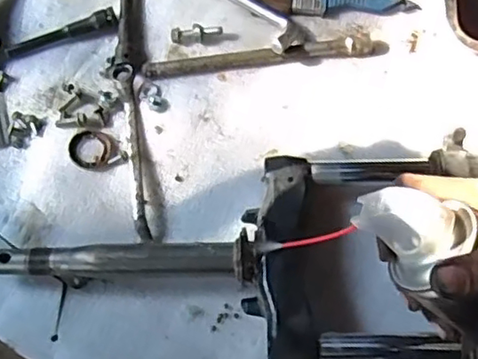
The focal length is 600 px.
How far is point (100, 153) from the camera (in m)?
0.63
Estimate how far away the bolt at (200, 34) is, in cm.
66.7
